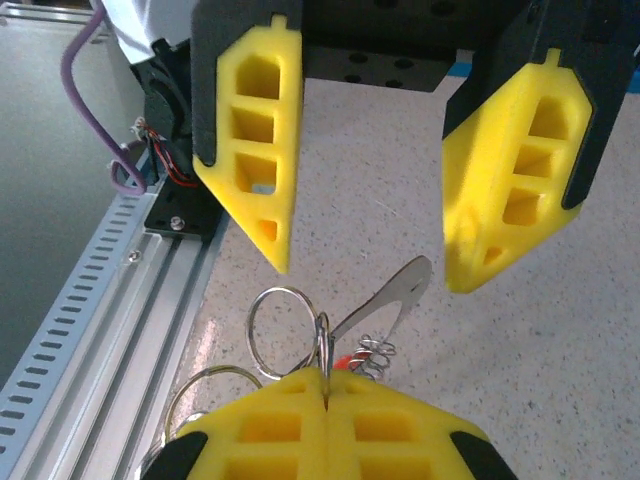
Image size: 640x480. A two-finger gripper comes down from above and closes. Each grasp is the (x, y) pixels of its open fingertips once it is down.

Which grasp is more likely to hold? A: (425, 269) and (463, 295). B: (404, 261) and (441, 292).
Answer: B

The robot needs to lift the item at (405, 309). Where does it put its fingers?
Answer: [[368, 287], [412, 326]]

